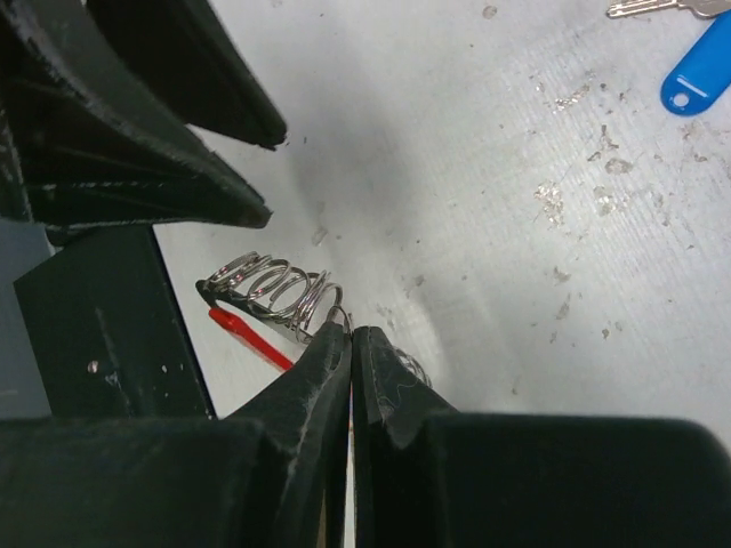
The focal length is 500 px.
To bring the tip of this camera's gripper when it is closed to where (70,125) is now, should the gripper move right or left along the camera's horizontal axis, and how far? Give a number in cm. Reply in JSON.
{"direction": "left", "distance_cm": 8.3}

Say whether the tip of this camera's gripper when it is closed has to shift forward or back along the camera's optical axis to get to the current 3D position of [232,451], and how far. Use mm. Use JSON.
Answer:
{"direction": "back", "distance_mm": 111}

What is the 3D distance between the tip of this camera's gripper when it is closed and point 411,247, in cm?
12.0

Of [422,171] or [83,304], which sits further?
[83,304]

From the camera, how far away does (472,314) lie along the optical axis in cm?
24.9

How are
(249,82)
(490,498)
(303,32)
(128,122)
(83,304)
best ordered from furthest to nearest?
1. (83,304)
2. (303,32)
3. (249,82)
4. (128,122)
5. (490,498)

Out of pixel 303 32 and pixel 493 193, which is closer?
pixel 493 193

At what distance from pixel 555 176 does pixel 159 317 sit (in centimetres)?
25.2

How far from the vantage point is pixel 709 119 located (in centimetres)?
21.3

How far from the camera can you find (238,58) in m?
0.183

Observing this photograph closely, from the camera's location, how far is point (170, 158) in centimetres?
15.5

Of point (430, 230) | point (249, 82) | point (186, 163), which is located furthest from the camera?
point (430, 230)

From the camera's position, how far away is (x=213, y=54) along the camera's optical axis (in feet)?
0.567

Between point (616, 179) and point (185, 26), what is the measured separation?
19.0 centimetres

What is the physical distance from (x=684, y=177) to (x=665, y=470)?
22.7 cm

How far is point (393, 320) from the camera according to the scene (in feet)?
0.867

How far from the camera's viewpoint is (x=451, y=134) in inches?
9.98

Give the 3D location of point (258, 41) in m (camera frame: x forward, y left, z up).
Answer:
(0.295, 0.064, 0.140)

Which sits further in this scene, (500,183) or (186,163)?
(500,183)

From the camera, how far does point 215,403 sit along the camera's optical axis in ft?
1.001

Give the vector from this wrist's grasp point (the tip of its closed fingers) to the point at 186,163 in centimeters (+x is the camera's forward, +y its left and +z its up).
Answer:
(0.8, 5.3, 5.3)

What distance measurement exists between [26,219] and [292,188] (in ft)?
0.484

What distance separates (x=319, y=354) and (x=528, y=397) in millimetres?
160

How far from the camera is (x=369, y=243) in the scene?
0.269 m

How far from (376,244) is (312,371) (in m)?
0.171

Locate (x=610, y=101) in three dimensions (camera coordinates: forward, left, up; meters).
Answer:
(0.227, -0.113, 0.080)

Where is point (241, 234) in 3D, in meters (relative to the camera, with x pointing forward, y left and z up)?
(0.299, 0.075, 0.024)
